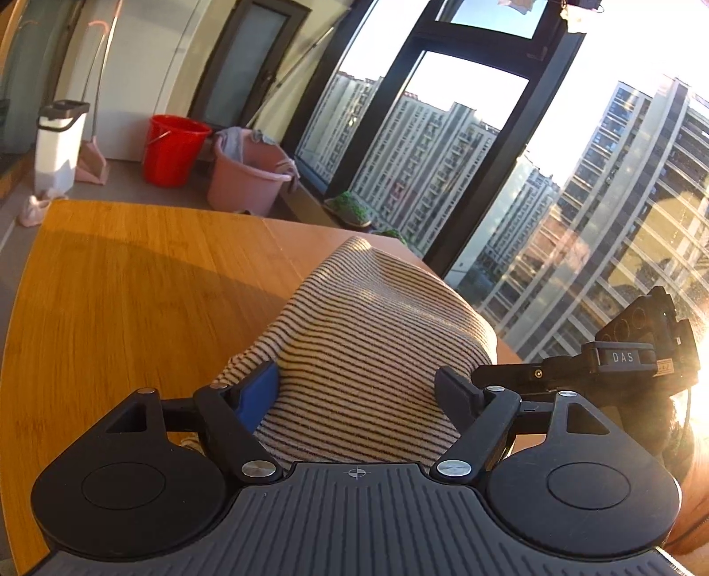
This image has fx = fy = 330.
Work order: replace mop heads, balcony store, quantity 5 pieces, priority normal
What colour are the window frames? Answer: Black or very dark
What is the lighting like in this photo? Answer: Bright, warm sunlight comes in from the right, with some glare.
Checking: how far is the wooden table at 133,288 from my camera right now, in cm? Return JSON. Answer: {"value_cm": 21.3}
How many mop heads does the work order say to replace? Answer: 5 pieces
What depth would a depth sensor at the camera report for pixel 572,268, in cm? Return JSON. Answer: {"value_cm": 87.8}
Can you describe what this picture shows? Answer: A black gripper is at a piece of striped fabric on a wooden table, with cleaning things on the floor behind and tall buildings outside the windows.
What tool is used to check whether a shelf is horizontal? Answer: A spirit level
